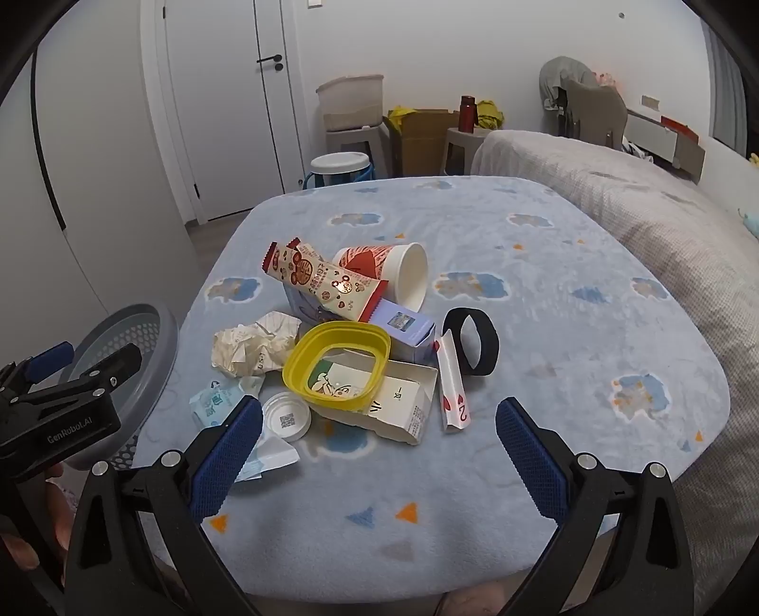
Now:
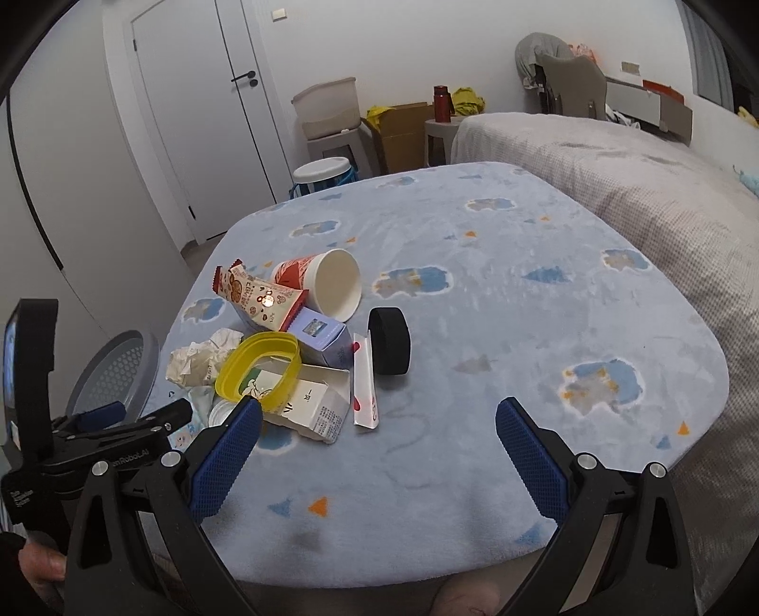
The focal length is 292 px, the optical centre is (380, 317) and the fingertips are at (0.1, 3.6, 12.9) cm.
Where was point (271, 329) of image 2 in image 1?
[348, 318]
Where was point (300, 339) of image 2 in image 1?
[388, 332]
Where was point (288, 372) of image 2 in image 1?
[377, 367]
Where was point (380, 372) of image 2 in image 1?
[466, 372]
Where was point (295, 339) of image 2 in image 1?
[383, 332]
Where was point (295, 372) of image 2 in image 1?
[382, 367]
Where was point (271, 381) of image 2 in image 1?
[348, 376]
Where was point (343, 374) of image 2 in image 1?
[431, 372]
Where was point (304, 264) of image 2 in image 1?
[381, 253]
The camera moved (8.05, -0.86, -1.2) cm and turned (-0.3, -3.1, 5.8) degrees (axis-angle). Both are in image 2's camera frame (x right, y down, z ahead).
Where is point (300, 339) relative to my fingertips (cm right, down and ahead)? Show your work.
Same point in image 1: (388, 332)
Lens distortion: small
With the camera's turn undone = (388, 332) rotated by (0.3, 3.1, -5.8) degrees = (405, 329)
Parallax in x = 405 - 300 = 105 px
Pixels from centre = 405 - 380 = 25 px
Depth = (focal length * move right - pixels from centre * move ahead) / parallax = (292 * 8.05 - 25 * (-1.2)) / 105 = (2350.6 - (-30)) / 105 = 2380.6 / 105 = 22.7 cm
Right of the camera = (x - centre x) * depth / focal length = (300 - 380) * 22.7 / 292 = -6.2 cm
Down from the camera = (y - centre y) * depth / focal length = (339 - 317) * 22.7 / 292 = 1.7 cm
From the fingertips = (right, down, depth) - fingertips = (-6.2, 1.7, 22.7) - (0.1, 3.6, 12.9) = (-6.3, -1.9, 9.8) cm
Would closing now pinch that exact spot? no
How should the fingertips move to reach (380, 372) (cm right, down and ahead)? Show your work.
Same point in image 1: (466, 372)
Lens distortion: small
With the camera's turn undone = (466, 372) rotated by (0.3, 3.1, -5.8) degrees = (489, 361)
Parallax in x = 489 - 380 = 109 px
Pixels from centre = 489 - 380 = 109 px
Depth = (focal length * move right - pixels from centre * move ahead) / parallax = (292 * 8.05 - 109 * (-1.2)) / 109 = (2350.6 - (-130.8)) / 109 = 2481.4 / 109 = 22.8 cm
Right of the camera = (x - centre x) * depth / focal length = (380 - 380) * 22.8 / 292 = 0.0 cm
Down from the camera = (y - centre y) * depth / focal length = (372 - 317) * 22.8 / 292 = 4.3 cm
From the fingertips = (right, down, depth) - fingertips = (0.0, 4.3, 22.8) - (0.1, 3.6, 12.9) = (-0.1, 0.7, 9.9) cm
Would closing now pinch that exact spot? no
